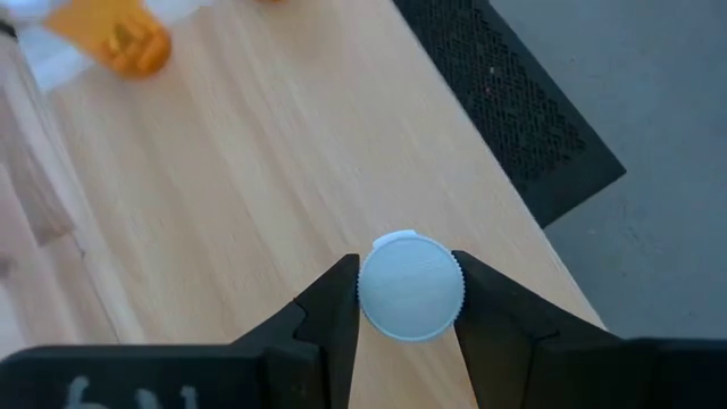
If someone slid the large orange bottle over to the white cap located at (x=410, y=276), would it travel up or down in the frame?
down
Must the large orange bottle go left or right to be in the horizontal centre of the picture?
right
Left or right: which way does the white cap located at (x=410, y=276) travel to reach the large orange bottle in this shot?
left
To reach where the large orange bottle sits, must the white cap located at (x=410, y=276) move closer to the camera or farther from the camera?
farther
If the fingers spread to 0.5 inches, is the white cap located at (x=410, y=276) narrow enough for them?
no
